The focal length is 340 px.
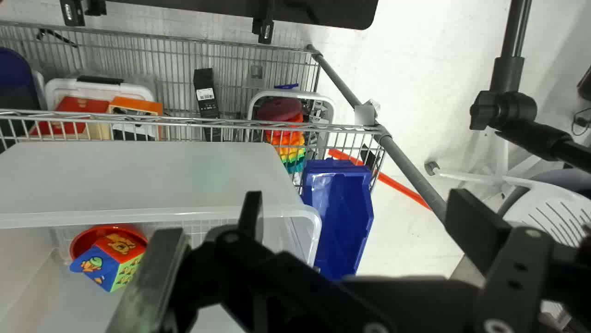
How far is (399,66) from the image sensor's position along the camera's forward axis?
4.673 ft

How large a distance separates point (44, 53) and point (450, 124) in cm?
162.6

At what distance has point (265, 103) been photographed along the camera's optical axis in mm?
1189

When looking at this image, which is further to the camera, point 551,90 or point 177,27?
point 551,90

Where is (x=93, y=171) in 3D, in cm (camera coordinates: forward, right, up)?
(55.1, -33.0, -0.6)

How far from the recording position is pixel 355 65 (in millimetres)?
1390

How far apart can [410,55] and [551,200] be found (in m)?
0.75

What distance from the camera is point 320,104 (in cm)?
125.0

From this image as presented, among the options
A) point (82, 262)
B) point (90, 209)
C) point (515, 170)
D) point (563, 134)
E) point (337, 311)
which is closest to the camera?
point (337, 311)

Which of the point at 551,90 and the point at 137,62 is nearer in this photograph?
the point at 137,62

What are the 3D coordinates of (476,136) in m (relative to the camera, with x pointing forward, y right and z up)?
(1.680, 0.891, 0.157)

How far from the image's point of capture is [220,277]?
0.11 metres

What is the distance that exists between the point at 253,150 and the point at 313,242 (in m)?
0.26

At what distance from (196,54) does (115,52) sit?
25.3 centimetres

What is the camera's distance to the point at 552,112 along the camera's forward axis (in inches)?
70.61

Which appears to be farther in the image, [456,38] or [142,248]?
[456,38]

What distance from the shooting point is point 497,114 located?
29.9cm

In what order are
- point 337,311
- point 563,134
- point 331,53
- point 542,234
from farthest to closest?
point 331,53
point 563,134
point 542,234
point 337,311

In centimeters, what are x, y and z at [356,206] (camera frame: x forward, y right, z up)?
(71.0, 12.4, -8.0)

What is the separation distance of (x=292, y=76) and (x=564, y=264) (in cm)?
123.2

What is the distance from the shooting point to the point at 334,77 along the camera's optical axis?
3.507 feet

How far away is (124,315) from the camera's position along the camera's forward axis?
0.273ft

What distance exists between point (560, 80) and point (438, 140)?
27.50 inches
